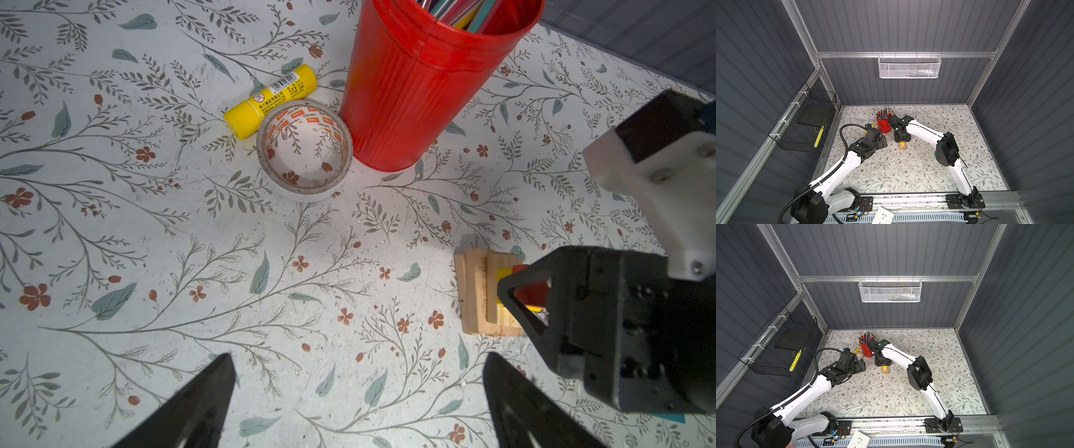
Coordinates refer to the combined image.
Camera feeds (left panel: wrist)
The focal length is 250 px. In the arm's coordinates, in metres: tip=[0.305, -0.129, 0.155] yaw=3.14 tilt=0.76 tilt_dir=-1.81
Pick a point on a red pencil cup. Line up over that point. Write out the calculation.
Red pencil cup: pixel (418, 89)
Spot straight below the gripper: (322, 328)
Offset right in the image ≈ 0.049 m
Offset up in the image ≈ 0.150 m
Image right, in the arm's axes = (cos(yaw), sin(yaw)) = (cos(3.14), sin(3.14)) = (-1.000, 0.002)
Image up, in the arm's axes = (-sin(yaw), cos(yaw)) = (-0.002, -1.000)
Move = offset right · image right + offset up · image up = 0.049 · (-1.000, 0.002) + 0.150 · (-0.002, -1.000) = (-0.049, -0.150) m
Target = tip + move = (0.305, -0.129) + (-0.049, -0.150) = (0.256, -0.279) m
Length of the move = √((-0.049)² + (-0.150)²) = 0.158 m
Lined up before moving (within 0.02 m)? 0.158 ≥ 0.02, so no
